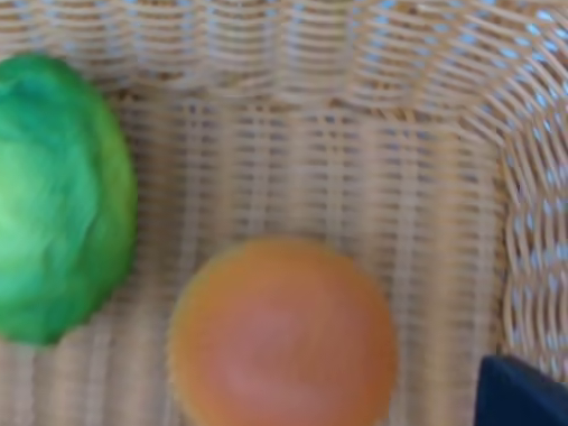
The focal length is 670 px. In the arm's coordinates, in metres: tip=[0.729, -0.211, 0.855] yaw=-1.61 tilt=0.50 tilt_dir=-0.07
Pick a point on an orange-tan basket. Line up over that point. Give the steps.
Orange-tan basket: at (360, 100)
Going straight down, the gripper lands at: (221, 364)
Gap right in the picture ≈ 0.052 m
Gap up in the picture ≈ 0.087 m
Picture right, in the arm's axes = (cos(yaw), sin(yaw)) = (cos(-1.61), sin(-1.61)) = (-0.039, -0.999)
Picture up, in the arm's axes = (-sin(yaw), cos(yaw)) = (0.999, -0.039)
Move = gap right × picture right + gap up × picture up = 0.052 × (-0.039, -0.999) + 0.087 × (0.999, -0.039) = (0.085, -0.055) m
Target = tip + move = (0.729, -0.211) + (0.085, -0.055) = (0.814, -0.266) m
Length of the move = √(0.085² + (-0.055)²) = 0.101 m
Lined up before moving (within 0.02 m)? 0.101 ≥ 0.02, so no
